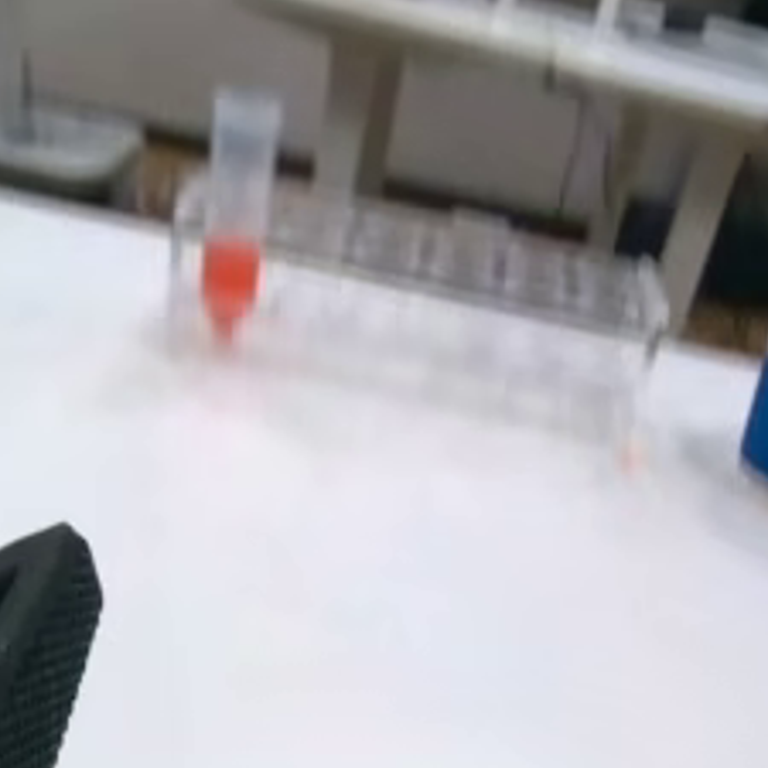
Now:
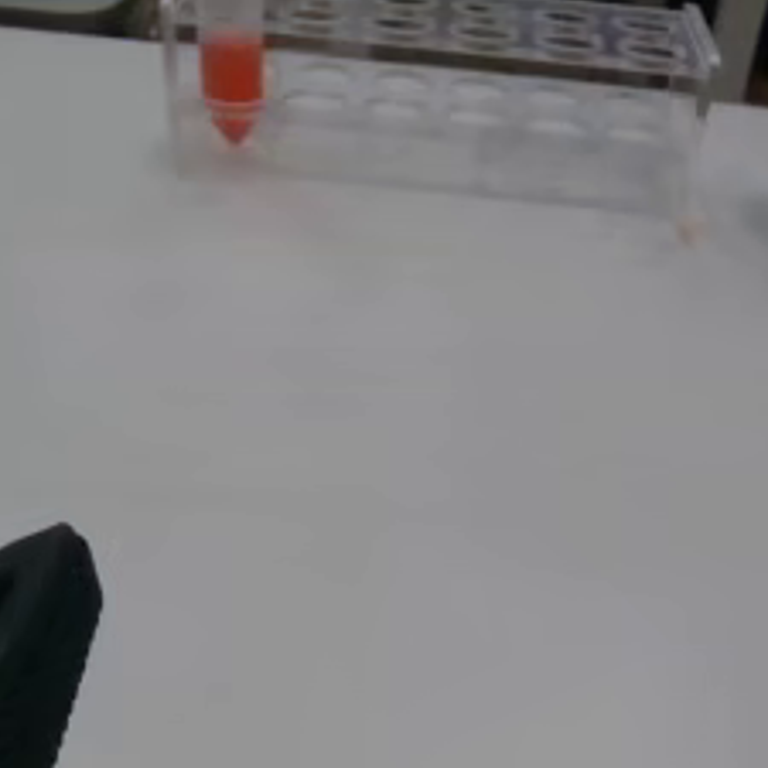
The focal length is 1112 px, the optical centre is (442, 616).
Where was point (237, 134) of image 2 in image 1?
[227, 326]
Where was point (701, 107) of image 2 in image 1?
[649, 352]
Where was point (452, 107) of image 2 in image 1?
[426, 324]
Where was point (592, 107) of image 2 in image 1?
[551, 339]
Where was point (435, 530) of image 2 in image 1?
[380, 715]
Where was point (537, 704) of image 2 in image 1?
out of view
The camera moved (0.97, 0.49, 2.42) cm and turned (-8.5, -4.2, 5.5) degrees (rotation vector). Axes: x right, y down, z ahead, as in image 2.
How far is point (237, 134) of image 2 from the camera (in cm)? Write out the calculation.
In image 1: (227, 326)
Lens distortion: small
Corrected for the turn = (227, 326) rotated by (8.5, 4.2, -5.5) degrees = (266, 166)
Parallax in y = 166 - 134 = 32 px
Pixels from centre = 166 - 616 = -450 px
Depth = (focal length * move down - pixels from centre * move ahead) / parallax = (1112 * 0.49 - (-450) * 2.42) / 32 = (544.88 - (-1089)) / 32 = 1633.88 / 32 = 51.1 cm
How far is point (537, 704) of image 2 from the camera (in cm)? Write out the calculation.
In image 1: out of view, so can't triangulate
Depth: about 29.7 cm
